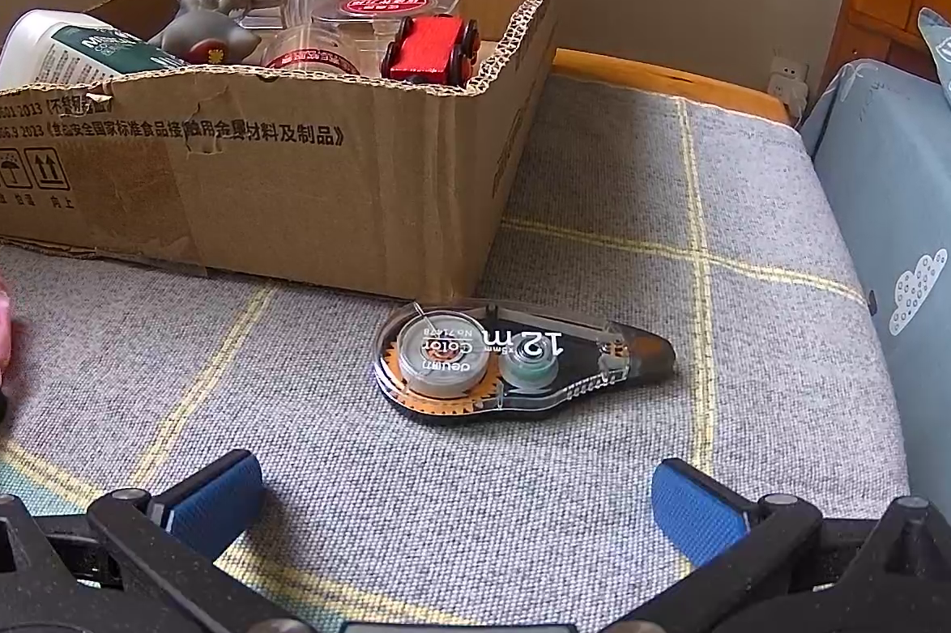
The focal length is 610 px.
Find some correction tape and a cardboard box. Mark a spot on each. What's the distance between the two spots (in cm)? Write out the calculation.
Correction tape: pixel (467, 355), depth ≈ 17.0 cm
Cardboard box: pixel (359, 184), depth ≈ 16.4 cm
Difference across the image ≈ 5.7 cm
Depth difference = 17.0 - 16.4 = 0.6 cm
Distance = sqrt(difference across the image^2 + depth difference^2) = sqrt(5.7^2 + 0.6^2) = 5.7 cm
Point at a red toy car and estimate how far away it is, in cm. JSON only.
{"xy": [436, 48], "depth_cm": 20.0}
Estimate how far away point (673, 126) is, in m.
0.304
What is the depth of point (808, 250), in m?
0.230
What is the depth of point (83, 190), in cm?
18.8
